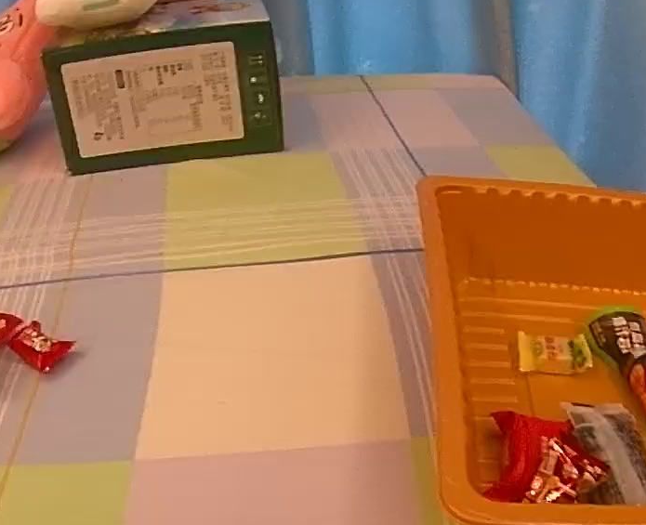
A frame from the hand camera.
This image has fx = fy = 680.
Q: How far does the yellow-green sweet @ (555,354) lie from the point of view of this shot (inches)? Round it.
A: 16 inches
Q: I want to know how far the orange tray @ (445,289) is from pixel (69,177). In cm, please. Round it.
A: 41 centimetres
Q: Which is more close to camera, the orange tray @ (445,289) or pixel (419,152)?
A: the orange tray @ (445,289)
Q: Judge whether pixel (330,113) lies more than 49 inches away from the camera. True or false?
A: false
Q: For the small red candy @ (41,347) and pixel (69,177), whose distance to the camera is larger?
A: pixel (69,177)
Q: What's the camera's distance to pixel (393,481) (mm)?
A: 336 millimetres
